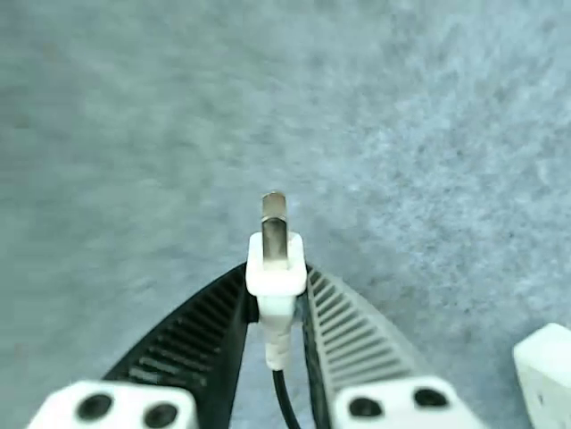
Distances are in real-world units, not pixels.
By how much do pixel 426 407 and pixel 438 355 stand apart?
92 millimetres

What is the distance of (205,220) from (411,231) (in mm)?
75

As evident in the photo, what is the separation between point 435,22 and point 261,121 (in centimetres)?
5.9

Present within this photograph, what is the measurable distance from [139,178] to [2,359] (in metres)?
0.143

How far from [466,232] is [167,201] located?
0.353 feet

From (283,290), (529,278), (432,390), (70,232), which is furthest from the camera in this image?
(70,232)

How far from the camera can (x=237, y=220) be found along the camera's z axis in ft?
0.493

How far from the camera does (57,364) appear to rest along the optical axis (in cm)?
20.3

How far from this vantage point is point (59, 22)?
0.440 ft

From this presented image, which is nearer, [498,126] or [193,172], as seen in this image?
[498,126]

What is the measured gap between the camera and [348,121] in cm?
12.9

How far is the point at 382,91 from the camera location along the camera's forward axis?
123mm

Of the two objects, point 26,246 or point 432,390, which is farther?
point 26,246

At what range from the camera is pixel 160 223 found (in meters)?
0.158

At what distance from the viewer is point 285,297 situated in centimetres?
11.6

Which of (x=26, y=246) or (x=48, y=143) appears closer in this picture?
(x=48, y=143)

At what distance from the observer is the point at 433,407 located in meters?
0.073

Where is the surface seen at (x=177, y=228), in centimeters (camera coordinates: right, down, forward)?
(-4.2, 0.5, 15.7)

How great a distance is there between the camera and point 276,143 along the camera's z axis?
136mm

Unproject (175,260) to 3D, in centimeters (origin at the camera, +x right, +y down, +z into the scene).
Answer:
(-4.4, 1.8, 16.3)

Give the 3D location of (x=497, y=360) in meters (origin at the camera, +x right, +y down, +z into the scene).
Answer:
(0.080, 0.055, 0.152)

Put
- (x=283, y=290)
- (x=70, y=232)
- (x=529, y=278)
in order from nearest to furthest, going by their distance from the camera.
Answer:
(x=283, y=290) → (x=529, y=278) → (x=70, y=232)

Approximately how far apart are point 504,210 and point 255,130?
85 mm
